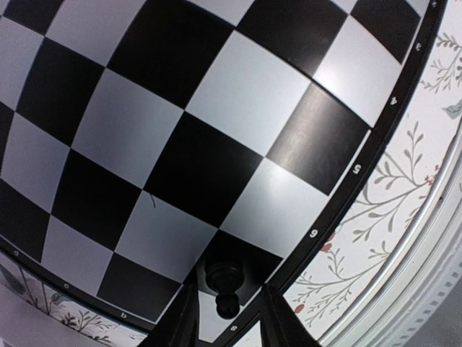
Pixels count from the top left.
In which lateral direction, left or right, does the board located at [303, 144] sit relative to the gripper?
Right
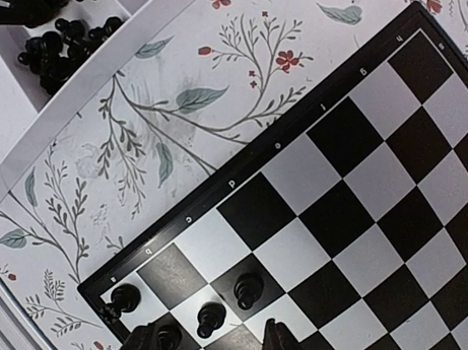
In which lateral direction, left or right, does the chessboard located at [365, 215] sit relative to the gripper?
Right
